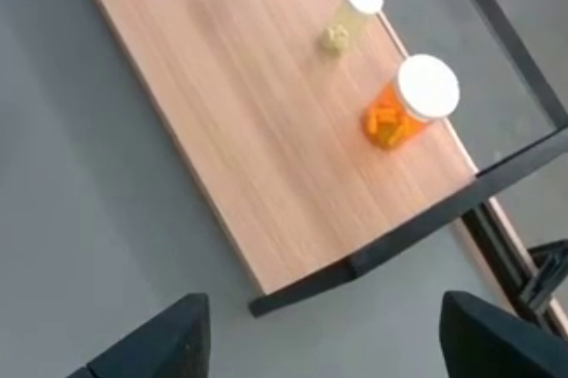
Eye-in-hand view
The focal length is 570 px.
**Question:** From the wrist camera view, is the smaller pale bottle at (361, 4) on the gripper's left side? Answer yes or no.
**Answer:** no

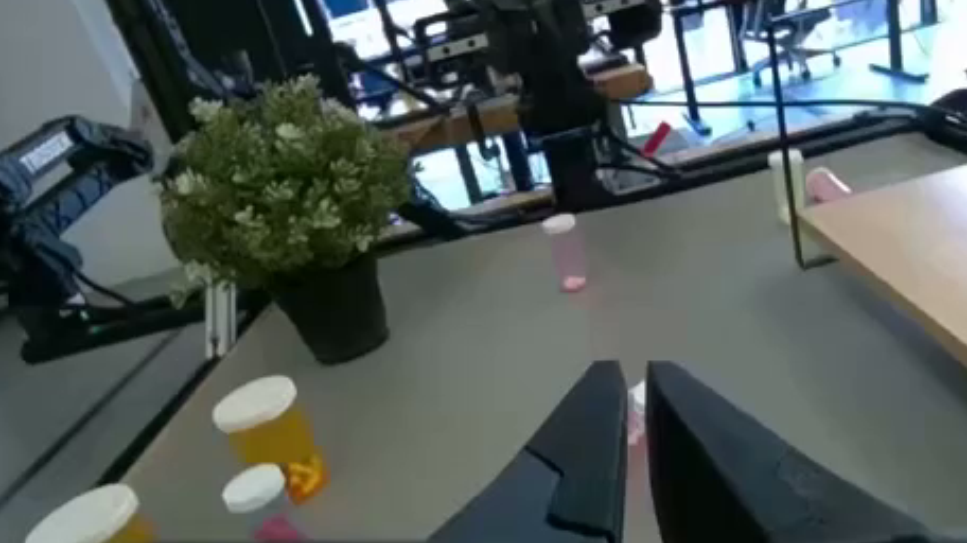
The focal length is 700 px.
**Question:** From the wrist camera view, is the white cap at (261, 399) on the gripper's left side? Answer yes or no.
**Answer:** yes

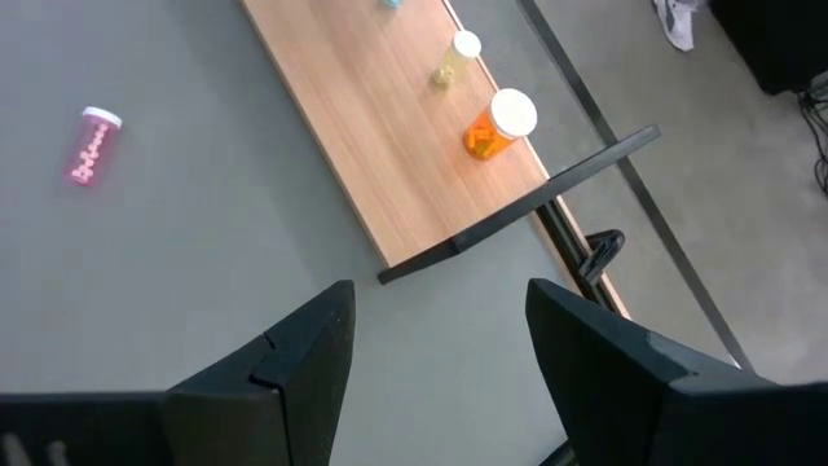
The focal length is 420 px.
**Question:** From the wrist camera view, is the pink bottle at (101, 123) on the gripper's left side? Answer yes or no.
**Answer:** yes

